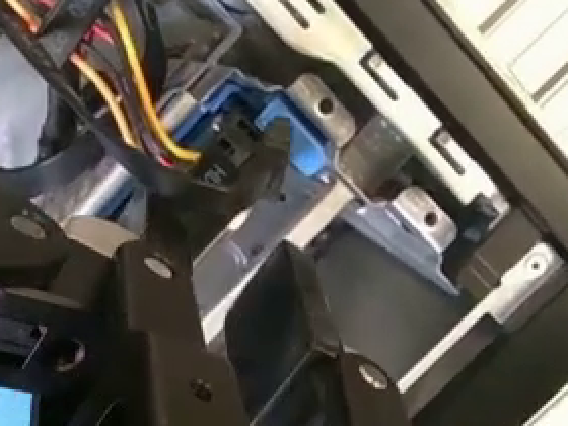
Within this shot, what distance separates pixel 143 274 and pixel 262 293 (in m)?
0.043

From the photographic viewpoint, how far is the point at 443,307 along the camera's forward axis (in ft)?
0.670

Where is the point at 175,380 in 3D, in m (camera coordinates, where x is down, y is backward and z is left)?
(0.019, -0.087, 0.012)

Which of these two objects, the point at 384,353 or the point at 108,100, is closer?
the point at 108,100

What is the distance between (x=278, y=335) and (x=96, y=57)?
0.261ft

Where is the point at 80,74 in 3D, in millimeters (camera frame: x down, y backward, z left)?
(-31, -181, 46)

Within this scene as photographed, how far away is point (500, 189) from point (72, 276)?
107mm

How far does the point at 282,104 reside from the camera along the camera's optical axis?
0.178 meters

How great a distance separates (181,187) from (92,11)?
0.041 metres

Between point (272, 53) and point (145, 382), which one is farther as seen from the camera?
point (272, 53)

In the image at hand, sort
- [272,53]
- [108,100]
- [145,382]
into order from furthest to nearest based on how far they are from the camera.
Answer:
1. [272,53]
2. [108,100]
3. [145,382]

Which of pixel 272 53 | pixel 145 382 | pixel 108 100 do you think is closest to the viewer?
pixel 145 382

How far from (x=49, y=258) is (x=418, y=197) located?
10.3 centimetres

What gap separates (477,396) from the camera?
0.186m

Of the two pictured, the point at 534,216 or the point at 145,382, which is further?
the point at 534,216

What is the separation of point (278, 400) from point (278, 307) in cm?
1.9

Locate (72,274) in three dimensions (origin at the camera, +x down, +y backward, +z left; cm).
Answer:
(0.9, -11.0, 3.0)

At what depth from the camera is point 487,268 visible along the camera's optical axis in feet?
0.607

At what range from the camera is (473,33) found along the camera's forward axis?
168 mm

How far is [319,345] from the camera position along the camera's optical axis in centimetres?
12.7

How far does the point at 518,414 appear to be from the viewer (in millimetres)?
188

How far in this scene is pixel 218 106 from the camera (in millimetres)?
186

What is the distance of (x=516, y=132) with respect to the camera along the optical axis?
17.7 cm
